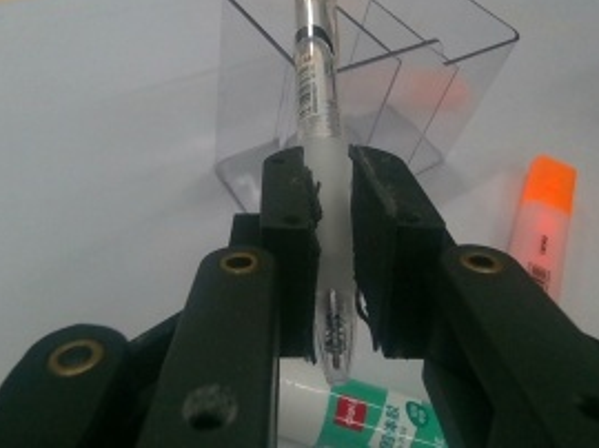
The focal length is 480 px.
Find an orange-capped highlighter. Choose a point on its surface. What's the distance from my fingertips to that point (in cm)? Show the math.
Where the fingertips would meet: pixel (322, 190), depth ≈ 11.2 cm
Orange-capped highlighter: pixel (544, 207), depth ≈ 25.1 cm
Forward = object depth − fingertip depth = 25.1 − 11.2 = 13.9 cm
Right of the fingertips ≈ 12.9 cm
Down from the fingertips ≈ 1.1 cm
Total distance = √(forward² + right² + down²) = √(13.9² + 12.9² + 1.1²) = 19.0 cm
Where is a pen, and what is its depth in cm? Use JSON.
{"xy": [320, 136], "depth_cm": 10.8}
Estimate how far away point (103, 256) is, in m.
0.215
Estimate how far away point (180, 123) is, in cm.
27.7
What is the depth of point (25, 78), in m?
0.282
